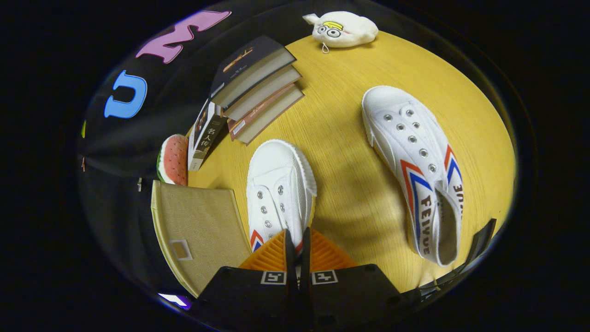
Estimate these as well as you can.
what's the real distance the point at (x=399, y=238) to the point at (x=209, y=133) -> About 448 millimetres.
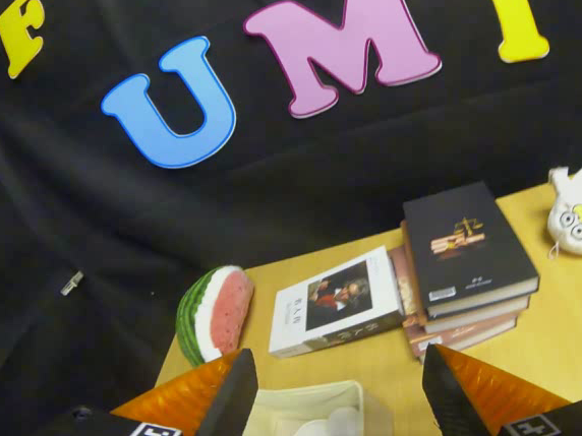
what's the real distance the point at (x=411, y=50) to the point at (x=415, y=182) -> About 384 millimetres.
